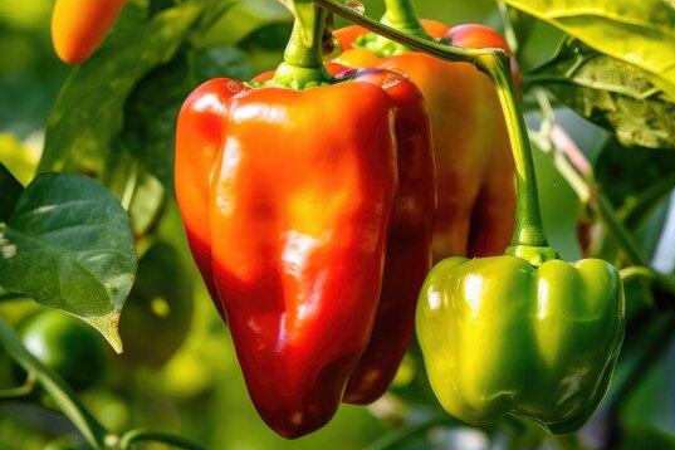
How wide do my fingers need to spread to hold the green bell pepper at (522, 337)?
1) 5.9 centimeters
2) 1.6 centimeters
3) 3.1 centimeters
1
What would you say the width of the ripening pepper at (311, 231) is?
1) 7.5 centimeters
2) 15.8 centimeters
1
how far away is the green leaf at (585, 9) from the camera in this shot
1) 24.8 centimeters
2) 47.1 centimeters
2
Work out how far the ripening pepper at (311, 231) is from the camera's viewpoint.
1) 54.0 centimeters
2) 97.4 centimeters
1
